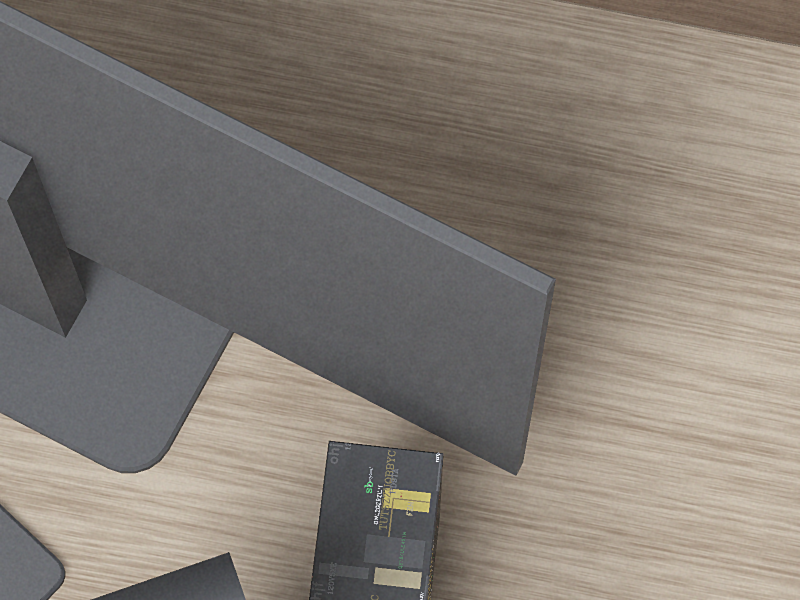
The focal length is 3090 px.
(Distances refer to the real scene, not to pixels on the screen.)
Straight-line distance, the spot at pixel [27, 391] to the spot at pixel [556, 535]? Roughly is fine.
As the crow flies, the spot at pixel [27, 391] to the spot at pixel [556, 535] is 0.3 metres.
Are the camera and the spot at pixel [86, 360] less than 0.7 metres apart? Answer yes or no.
No
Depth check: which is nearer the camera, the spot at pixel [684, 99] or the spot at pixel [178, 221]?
Of the spot at pixel [684, 99] and the spot at pixel [178, 221], the lower depth value goes to the spot at pixel [178, 221].
